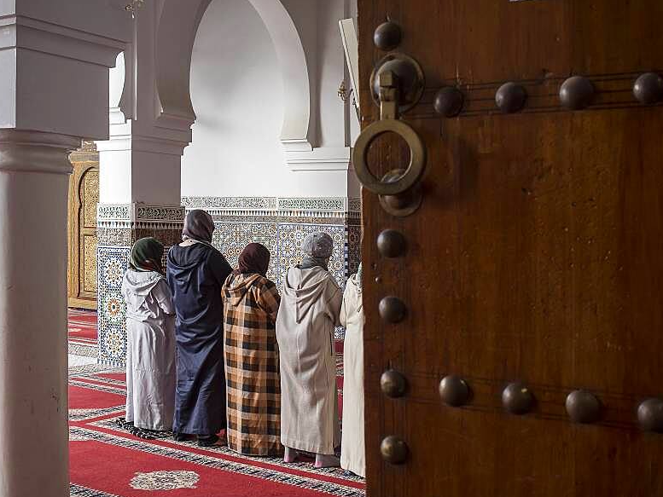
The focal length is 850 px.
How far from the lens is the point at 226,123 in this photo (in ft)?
26.9

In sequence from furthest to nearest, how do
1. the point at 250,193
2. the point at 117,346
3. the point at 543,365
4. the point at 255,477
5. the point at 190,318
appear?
the point at 250,193 > the point at 117,346 > the point at 190,318 > the point at 255,477 > the point at 543,365

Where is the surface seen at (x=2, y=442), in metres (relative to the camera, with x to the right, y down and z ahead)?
(-1.08, 0.64, 2.79)

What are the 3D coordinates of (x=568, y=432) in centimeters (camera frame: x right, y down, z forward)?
(28, 22, 100)

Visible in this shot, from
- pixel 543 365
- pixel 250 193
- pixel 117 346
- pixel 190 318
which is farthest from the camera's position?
pixel 250 193

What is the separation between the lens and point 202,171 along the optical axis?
8.42m

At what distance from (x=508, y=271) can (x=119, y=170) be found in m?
5.27

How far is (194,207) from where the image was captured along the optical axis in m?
8.42

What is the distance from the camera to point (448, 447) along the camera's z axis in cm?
108

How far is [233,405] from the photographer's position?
3.97 m

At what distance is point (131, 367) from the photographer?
4.35 metres

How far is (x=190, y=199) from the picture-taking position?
8.49 metres

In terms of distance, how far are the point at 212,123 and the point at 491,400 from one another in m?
7.50

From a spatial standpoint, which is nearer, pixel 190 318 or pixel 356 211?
pixel 190 318

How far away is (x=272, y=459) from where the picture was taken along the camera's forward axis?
12.5ft

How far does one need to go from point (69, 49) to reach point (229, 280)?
1.50 metres

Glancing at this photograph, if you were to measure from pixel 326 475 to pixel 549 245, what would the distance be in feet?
8.98

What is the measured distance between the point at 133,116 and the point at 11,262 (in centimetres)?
330

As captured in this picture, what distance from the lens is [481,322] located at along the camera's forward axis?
3.45 feet

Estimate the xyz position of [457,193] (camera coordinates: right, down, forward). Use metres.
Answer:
(0.16, -0.07, 1.06)

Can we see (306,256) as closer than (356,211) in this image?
Yes

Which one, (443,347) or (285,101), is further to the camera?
(285,101)

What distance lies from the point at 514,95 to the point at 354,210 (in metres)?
6.07
